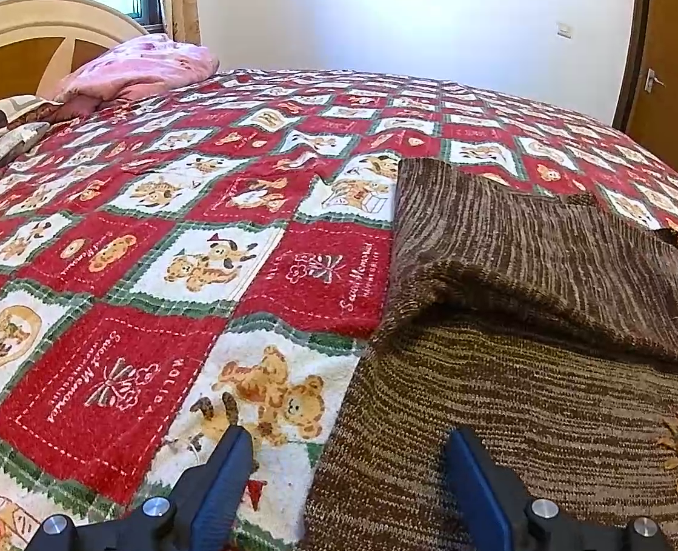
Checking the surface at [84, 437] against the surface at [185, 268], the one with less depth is the surface at [84, 437].
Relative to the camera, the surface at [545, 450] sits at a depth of 3.8 inches.
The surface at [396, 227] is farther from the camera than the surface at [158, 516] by 5.7 inches.
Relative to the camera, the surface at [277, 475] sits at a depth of 3.7 inches.
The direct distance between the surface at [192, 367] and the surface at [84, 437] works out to 2.0 inches.
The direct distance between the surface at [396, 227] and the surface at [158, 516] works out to 7.0 inches.
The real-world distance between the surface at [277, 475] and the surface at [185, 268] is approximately 5.0 inches.
